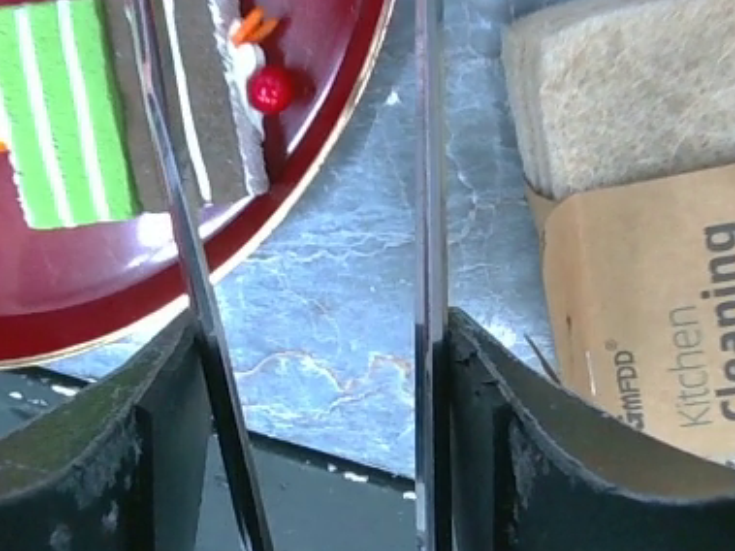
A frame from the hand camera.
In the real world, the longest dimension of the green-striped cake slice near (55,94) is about 6.2 centimeters.
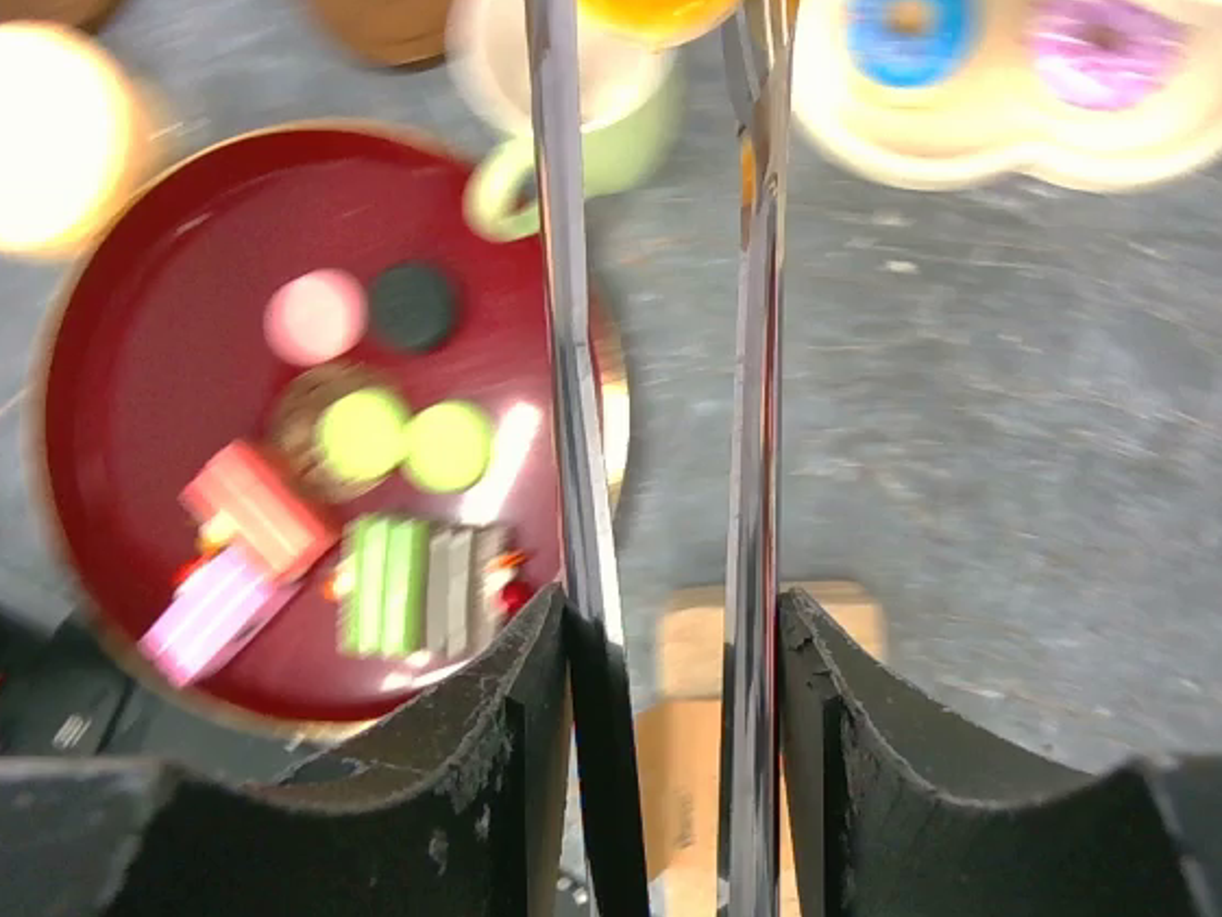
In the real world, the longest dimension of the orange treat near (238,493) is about 7.0 centimeters.
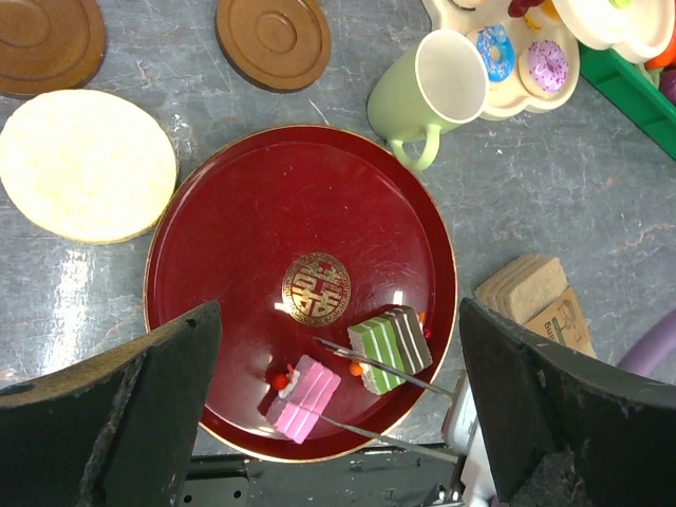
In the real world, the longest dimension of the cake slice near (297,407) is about 6.4 centimeters.
